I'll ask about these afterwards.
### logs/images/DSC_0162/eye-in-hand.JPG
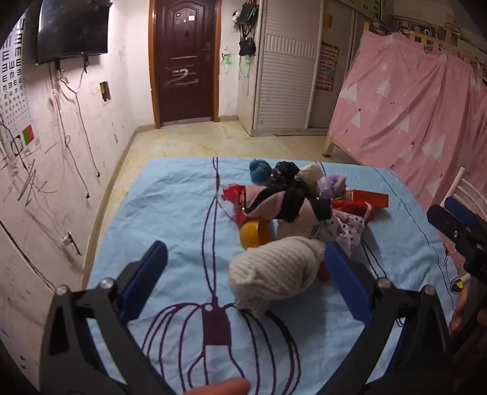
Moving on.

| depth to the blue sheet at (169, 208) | 25 centimetres. |
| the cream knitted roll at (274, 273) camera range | 13 centimetres. |
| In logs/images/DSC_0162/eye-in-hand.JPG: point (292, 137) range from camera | 226 centimetres. |
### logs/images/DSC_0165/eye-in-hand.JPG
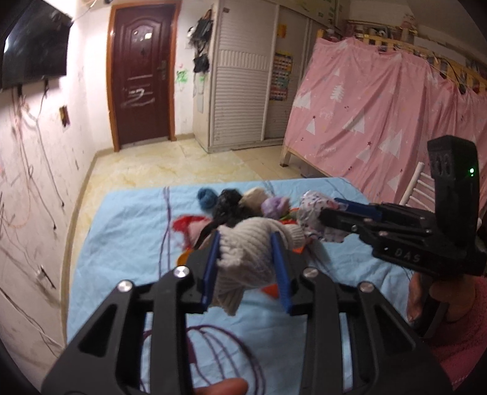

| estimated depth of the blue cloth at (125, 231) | 25 centimetres. |
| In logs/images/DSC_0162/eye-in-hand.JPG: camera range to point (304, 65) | 171 centimetres. |
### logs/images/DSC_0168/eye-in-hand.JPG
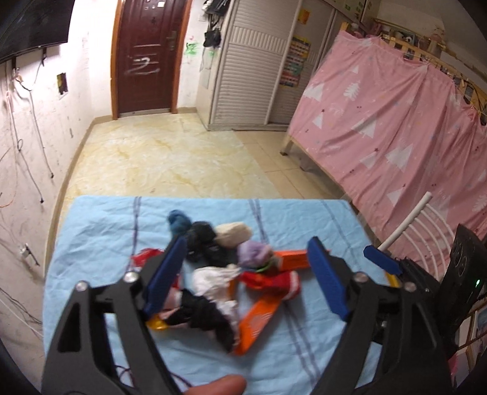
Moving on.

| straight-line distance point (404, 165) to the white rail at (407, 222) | 76 centimetres. |
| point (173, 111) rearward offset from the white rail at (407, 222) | 174 centimetres. |
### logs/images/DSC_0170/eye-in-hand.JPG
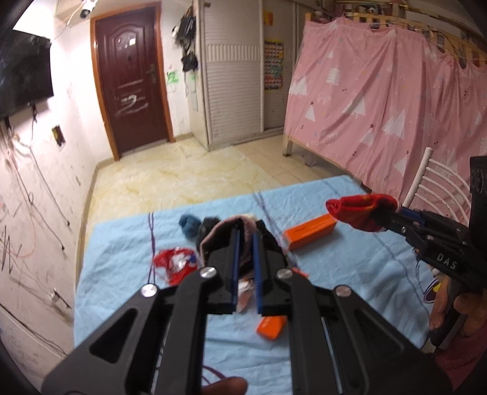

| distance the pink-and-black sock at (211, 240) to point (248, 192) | 147 centimetres. |
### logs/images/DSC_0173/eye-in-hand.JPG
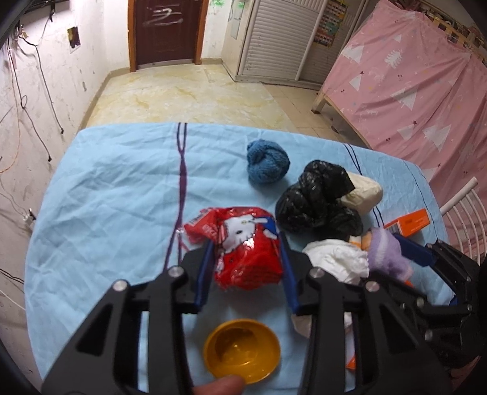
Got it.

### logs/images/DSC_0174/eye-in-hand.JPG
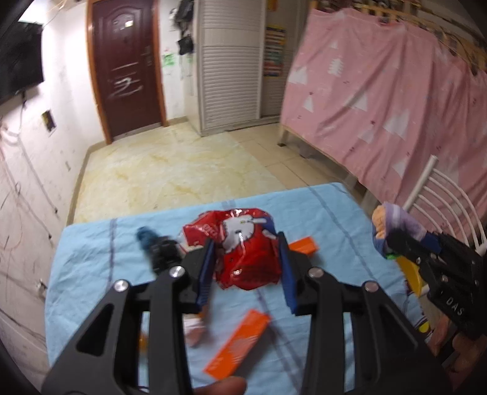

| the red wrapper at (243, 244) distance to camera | 10 centimetres. |
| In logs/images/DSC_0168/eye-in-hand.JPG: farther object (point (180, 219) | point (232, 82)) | Point (232, 82). |
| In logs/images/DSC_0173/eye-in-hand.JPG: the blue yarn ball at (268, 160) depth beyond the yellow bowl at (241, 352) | 5 centimetres. |
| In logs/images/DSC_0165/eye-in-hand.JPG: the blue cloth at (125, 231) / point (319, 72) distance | 194 centimetres. |
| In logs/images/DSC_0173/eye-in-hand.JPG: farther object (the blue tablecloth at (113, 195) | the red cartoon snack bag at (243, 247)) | The blue tablecloth. |
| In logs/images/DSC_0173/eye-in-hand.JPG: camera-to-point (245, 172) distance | 16 centimetres. |
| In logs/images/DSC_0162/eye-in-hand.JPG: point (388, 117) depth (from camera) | 111 centimetres. |
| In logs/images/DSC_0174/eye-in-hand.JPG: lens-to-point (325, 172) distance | 164 centimetres. |
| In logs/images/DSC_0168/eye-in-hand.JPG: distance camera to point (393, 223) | 103 centimetres. |
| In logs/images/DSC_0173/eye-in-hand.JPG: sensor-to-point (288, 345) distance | 10 centimetres. |
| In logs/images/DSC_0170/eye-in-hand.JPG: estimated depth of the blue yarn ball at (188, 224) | 28 centimetres. |
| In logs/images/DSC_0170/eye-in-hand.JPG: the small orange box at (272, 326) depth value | 17 centimetres. |
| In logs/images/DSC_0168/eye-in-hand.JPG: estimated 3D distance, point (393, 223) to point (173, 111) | 271 centimetres. |
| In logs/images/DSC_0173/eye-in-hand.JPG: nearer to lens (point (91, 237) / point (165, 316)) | Point (165, 316). |
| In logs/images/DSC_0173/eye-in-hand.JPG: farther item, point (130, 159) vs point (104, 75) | Point (104, 75). |
